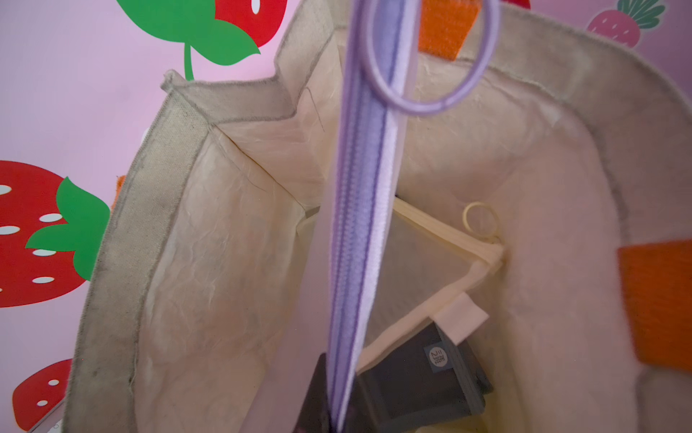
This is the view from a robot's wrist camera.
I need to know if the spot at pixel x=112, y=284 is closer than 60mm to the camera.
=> nope
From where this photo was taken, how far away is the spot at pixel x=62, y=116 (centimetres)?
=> around 19cm
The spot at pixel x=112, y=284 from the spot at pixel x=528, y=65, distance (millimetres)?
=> around 220mm
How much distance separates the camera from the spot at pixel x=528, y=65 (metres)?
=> around 0.10m
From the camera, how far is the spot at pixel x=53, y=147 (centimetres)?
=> around 20cm
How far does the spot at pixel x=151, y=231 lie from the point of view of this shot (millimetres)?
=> around 136mm
